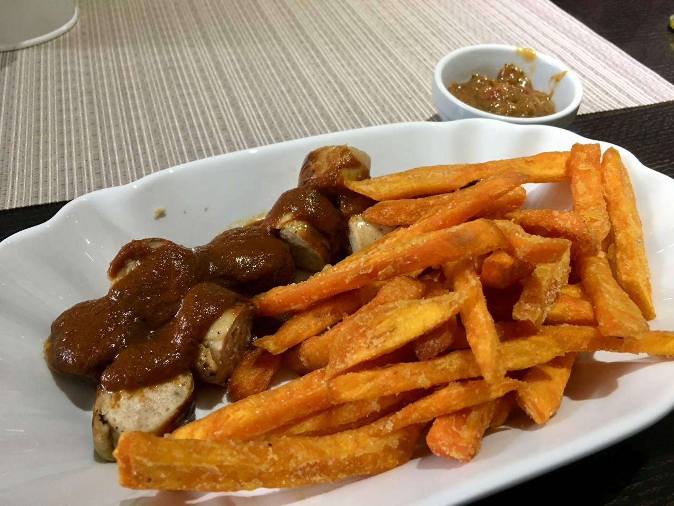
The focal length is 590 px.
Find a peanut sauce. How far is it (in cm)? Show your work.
Pixel: (505, 94)
Edges: (449, 86), (553, 103)
Span in pixels = √((553 − 449)² + (103 − 86)²) = 105 px
Physical span ≈ 5.2 cm
Depth = focal length × physical span ÷ span in pixels = 590 × 5.2 ÷ 105 = 29.2 cm
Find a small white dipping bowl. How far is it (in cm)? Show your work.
Pixel: (491, 68)
Edges: (434, 75), (582, 88)
Span in pixels = √((582 − 434)² + (88 − 75)²) = 149 px
Physical span ≈ 7.5 cm
Depth = focal length × physical span ÷ span in pixels = 590 × 7.5 ÷ 149 = 29.7 cm
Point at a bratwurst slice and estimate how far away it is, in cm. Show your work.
Pixel: (141, 411)
Edges: (91, 429), (192, 392)
Span in pixels = √((192 − 91)² + (429 − 392)²) = 108 px
Physical span ≈ 3.2 cm
Depth = focal length × physical span ÷ span in pixels = 590 × 3.2 ÷ 108 = 17.5 cm
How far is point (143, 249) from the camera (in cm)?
19.8
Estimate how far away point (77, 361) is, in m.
0.178
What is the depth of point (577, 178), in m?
0.206
